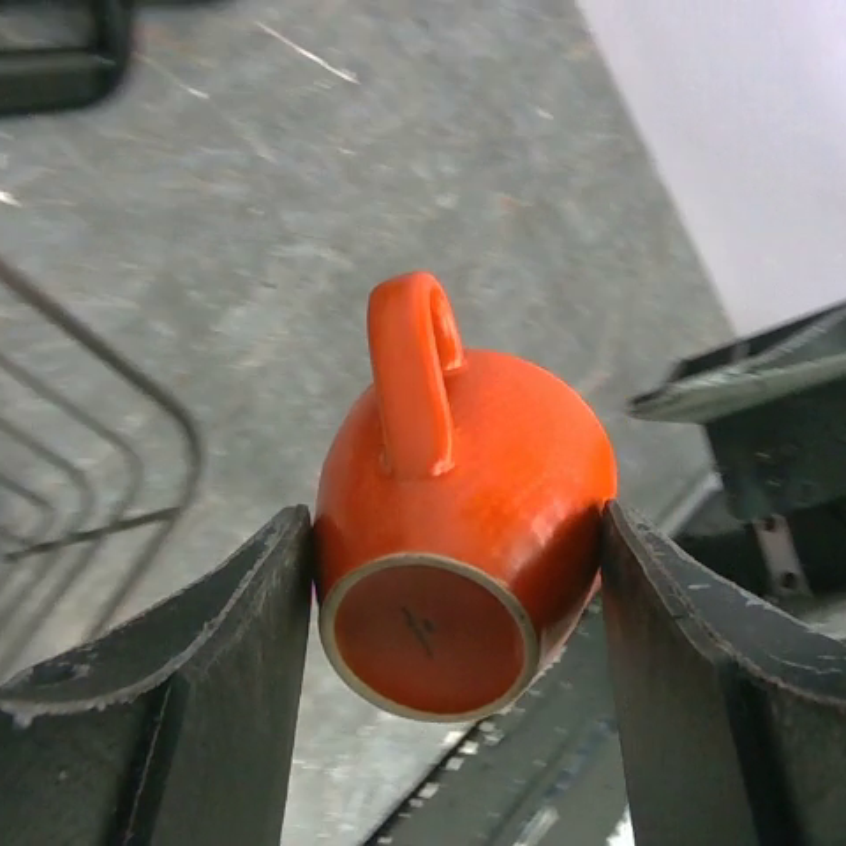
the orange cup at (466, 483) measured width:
2in
